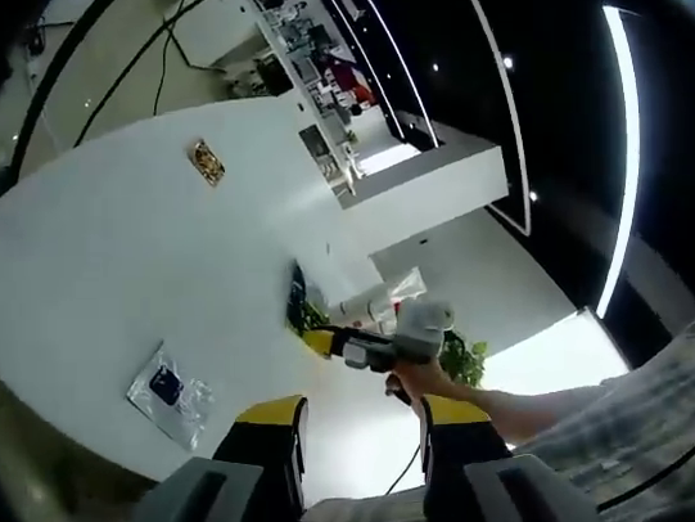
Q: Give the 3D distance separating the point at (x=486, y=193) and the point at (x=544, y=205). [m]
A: 0.734
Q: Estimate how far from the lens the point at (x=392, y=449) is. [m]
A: 0.462
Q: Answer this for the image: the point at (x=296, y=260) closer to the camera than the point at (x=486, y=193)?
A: yes
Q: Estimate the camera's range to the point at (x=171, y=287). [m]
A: 0.185
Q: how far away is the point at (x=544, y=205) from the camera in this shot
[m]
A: 2.455
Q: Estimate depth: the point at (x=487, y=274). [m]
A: 3.011
